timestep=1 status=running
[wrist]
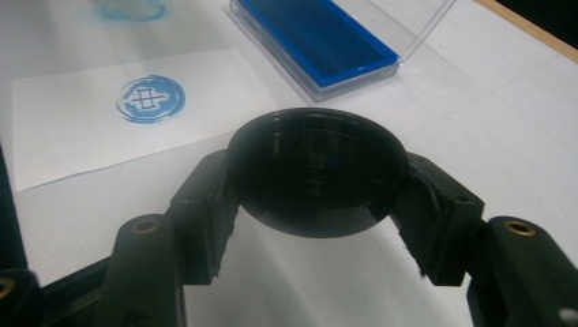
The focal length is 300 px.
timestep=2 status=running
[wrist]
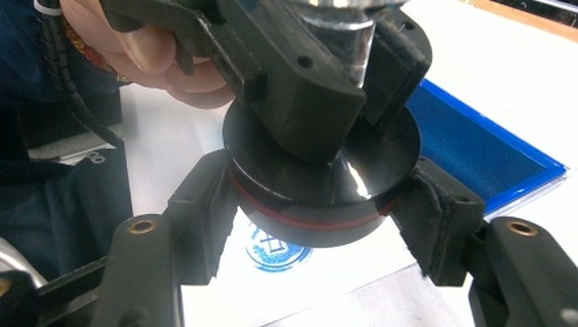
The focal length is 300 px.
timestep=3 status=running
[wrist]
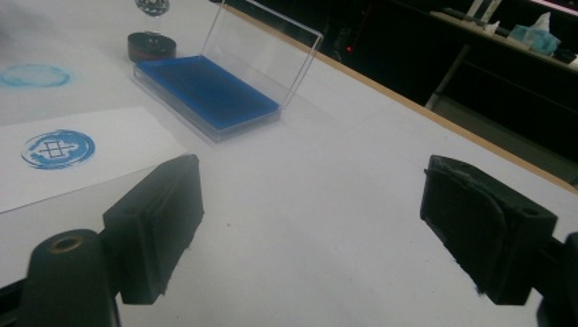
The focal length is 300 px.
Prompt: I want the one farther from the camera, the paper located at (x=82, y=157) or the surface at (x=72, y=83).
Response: surface at (x=72, y=83)

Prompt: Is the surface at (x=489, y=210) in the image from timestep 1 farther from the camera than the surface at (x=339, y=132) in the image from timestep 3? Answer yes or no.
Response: no

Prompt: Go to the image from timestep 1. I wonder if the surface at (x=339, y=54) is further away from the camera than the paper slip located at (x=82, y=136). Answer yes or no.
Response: yes

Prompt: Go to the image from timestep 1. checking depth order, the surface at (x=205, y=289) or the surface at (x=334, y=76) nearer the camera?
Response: surface at (x=205, y=289)

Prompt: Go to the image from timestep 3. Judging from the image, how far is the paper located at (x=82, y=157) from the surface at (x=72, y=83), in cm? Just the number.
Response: 11.1

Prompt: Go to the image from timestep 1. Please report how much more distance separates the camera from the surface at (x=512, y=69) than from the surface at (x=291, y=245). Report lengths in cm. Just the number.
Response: 14.5

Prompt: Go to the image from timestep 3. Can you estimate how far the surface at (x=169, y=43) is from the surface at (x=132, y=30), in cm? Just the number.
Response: 9.9

